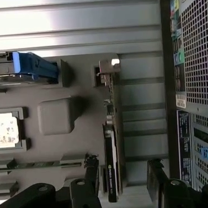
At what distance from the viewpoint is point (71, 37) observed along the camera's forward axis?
1.066 ft

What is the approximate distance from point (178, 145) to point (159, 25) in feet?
0.596

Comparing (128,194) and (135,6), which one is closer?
(135,6)

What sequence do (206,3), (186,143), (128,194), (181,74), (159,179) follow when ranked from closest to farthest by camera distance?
1. (159,179)
2. (206,3)
3. (181,74)
4. (186,143)
5. (128,194)

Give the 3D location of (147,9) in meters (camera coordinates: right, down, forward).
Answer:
(0.065, -0.141, 0.318)

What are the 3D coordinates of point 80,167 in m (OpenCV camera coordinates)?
(-0.033, 0.090, 0.309)

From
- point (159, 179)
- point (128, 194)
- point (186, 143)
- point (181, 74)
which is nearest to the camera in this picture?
point (159, 179)

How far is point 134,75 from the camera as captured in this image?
0.326 m

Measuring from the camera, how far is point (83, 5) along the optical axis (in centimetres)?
32.0

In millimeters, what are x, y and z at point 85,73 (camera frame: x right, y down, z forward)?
(-27, -46, 323)

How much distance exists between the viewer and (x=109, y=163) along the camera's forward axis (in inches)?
10.06

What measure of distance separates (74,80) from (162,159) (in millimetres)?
181

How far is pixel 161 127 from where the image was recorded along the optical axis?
13.02 inches

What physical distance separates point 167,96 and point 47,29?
204mm

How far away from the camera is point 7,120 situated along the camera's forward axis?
1.025ft

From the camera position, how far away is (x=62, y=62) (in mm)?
292

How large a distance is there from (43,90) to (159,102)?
17.5 cm

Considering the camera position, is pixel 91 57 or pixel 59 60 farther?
pixel 91 57

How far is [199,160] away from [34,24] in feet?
1.012

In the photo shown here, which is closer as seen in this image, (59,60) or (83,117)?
(59,60)

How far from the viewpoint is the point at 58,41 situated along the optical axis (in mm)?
326

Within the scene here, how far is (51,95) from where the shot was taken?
1.069 feet

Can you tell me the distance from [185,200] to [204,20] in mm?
180
